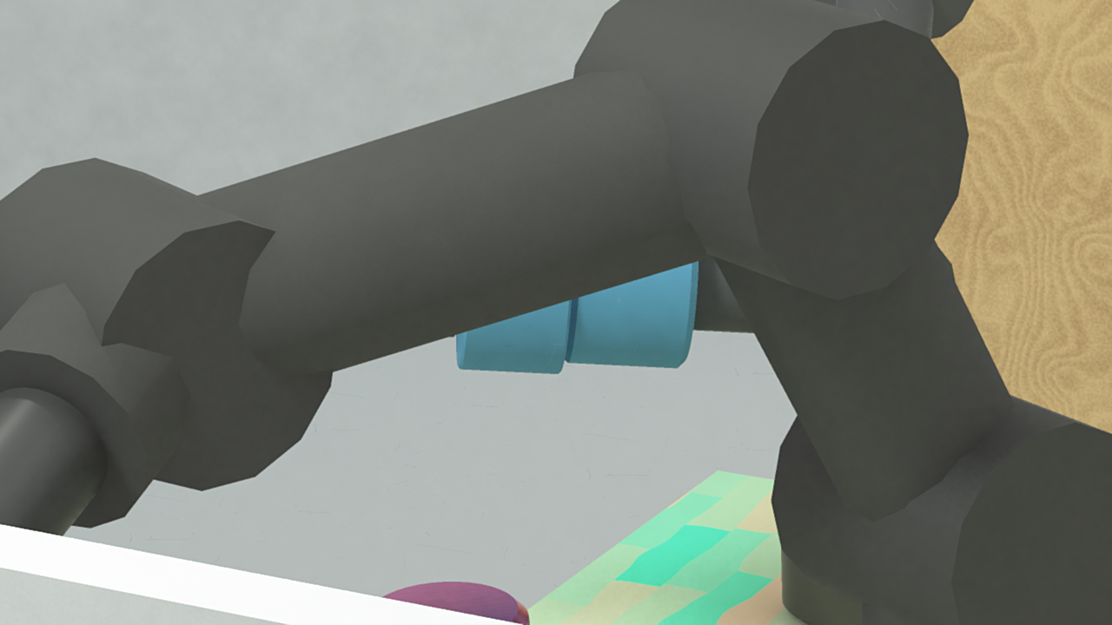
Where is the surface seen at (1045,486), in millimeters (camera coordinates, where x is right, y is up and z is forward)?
(165, -59, 1218)

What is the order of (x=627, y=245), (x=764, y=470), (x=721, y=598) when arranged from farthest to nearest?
1. (x=764, y=470)
2. (x=721, y=598)
3. (x=627, y=245)

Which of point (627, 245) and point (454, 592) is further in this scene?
point (454, 592)

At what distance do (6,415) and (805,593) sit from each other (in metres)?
0.608

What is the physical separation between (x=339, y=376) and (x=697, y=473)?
522mm

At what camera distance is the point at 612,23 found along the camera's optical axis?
3.868 ft

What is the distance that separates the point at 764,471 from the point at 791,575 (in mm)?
2092

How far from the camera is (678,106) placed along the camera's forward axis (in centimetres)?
113.9

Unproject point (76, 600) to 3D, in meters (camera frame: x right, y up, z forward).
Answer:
(-0.104, -0.063, 0.784)

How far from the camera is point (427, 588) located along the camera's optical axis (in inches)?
55.36

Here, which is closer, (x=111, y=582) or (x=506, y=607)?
(x=111, y=582)

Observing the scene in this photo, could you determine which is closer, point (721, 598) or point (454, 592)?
point (454, 592)

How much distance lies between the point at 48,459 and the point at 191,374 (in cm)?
6.5

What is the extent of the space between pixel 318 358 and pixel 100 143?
314.7cm

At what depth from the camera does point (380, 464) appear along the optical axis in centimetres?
380.9

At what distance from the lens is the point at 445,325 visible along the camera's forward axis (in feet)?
3.845

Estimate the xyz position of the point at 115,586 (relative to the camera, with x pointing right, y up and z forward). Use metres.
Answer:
(-0.095, -0.059, 0.779)

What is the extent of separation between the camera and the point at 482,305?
1166 millimetres

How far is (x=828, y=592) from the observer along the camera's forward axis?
1640mm

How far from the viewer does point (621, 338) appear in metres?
1.445

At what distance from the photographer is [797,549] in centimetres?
127.8

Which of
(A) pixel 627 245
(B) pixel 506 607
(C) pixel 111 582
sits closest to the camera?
(C) pixel 111 582

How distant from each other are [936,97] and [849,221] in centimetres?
5.0
